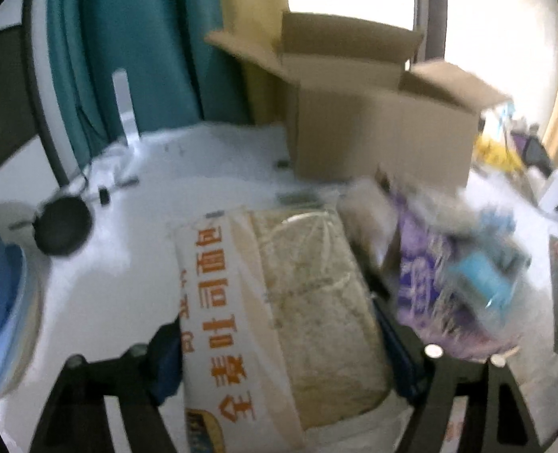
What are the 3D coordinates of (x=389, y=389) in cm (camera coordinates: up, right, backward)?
(-6.3, 4.4, -7.4)

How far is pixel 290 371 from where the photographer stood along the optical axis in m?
0.079

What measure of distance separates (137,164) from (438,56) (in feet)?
2.300

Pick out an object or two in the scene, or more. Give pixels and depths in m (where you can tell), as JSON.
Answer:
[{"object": "clear bread bag", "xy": [283, 308]}, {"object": "open cardboard box", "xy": [379, 128], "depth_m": 0.243}]

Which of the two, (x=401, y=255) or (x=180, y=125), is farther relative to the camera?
(x=180, y=125)

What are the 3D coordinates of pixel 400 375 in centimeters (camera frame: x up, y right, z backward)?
(-5.3, 4.4, -6.9)

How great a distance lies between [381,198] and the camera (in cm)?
22.4

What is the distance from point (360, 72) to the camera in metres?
0.401

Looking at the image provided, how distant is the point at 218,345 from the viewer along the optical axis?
0.268 feet

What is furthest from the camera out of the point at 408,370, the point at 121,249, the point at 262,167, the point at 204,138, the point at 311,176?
the point at 204,138

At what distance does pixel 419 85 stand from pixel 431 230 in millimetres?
338

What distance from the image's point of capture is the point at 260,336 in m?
0.085

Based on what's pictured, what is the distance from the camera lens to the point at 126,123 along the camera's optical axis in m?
0.365

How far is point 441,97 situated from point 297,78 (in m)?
0.265

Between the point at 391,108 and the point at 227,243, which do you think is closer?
the point at 227,243

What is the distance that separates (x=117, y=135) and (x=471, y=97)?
0.683m

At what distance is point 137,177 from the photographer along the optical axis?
335mm

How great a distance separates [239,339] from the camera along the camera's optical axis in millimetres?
84
